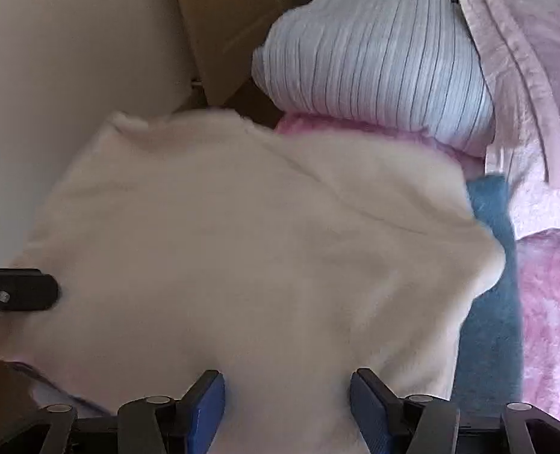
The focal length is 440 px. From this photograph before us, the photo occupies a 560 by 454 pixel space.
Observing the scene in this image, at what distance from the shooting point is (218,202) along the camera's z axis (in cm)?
23.9

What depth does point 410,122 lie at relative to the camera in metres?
0.61

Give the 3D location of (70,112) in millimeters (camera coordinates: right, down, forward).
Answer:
(-650, -372, 1274)

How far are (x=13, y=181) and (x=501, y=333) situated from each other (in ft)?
4.28

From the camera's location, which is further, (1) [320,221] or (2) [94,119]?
(2) [94,119]

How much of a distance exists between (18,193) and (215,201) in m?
1.19

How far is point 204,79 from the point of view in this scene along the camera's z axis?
1.70 metres

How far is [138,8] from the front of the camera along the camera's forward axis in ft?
4.55

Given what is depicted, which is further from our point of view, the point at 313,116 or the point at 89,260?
the point at 313,116

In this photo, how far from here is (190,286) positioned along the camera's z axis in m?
0.20

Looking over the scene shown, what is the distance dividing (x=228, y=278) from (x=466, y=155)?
19.64 inches

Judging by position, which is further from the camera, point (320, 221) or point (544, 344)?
point (544, 344)

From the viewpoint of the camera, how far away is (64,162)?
1.31m

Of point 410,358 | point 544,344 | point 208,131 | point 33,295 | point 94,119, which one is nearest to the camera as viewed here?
point 410,358

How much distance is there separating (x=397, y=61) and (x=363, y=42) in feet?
0.20

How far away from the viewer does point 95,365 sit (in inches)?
7.27

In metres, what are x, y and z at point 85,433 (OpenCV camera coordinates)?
(-0.041, 0.042, 0.081)

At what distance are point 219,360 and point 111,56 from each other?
1.44 meters

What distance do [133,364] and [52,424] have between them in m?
0.11

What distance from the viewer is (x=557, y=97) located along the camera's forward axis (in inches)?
16.54

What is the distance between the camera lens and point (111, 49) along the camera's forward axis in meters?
1.35

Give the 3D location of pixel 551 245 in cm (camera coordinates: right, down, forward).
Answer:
(32.2, 1.5, 46.5)

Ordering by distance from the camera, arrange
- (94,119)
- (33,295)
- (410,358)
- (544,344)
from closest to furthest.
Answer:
(410,358) < (33,295) < (544,344) < (94,119)
